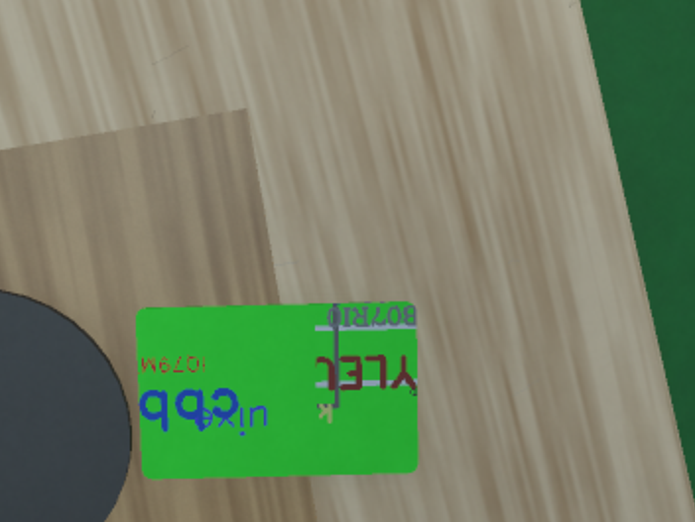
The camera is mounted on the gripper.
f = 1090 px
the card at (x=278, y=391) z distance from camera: 13.2 inches
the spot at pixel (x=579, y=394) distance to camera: 13.4 inches
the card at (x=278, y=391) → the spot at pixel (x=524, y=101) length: 4.5 inches
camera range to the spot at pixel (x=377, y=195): 13.0 inches
